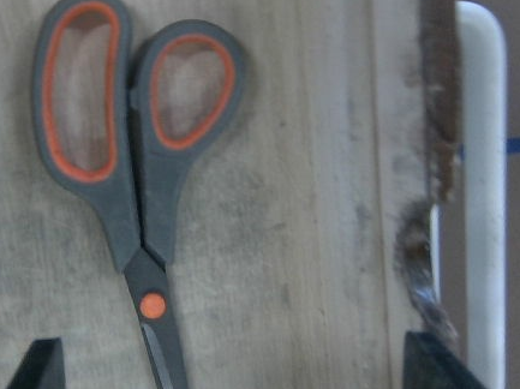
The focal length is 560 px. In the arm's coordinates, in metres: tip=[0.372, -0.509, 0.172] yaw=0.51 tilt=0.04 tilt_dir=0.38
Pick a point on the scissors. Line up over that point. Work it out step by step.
Scissors: at (143, 215)
Where the gripper would land: (213, 270)
Error right in the image ≈ -0.027 m
Error up in the image ≈ 0.024 m
Image right, in the arm's axes = (cos(yaw), sin(yaw)) = (cos(0.51), sin(0.51)) = (0.873, 0.488)
Image up, in the arm's axes = (-sin(yaw), cos(yaw)) = (-0.488, 0.873)
Move = error right × image right + error up × image up = -0.027 × (0.873, 0.488) + 0.024 × (-0.488, 0.873) = (-0.035, 0.008) m
Target = tip + move = (0.372, -0.509) + (-0.035, 0.008) = (0.337, -0.501) m
Distance to move = √((-0.035)² + 0.008²) = 0.036 m
Lined up already (within 0.02 m)? 0.036 ≥ 0.02, so no
